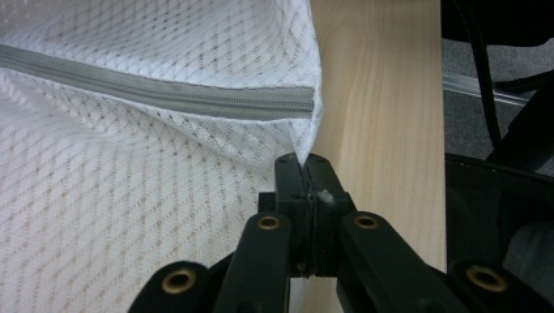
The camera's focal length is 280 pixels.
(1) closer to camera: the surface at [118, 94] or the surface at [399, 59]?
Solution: surface at [118, 94]
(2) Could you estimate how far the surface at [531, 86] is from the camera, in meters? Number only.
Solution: 1.408
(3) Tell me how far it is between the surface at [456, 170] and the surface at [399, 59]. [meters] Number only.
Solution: 0.146
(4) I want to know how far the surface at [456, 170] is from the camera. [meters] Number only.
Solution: 0.266
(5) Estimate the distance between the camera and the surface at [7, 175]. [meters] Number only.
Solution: 0.134
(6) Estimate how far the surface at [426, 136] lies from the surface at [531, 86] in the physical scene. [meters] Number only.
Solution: 1.764
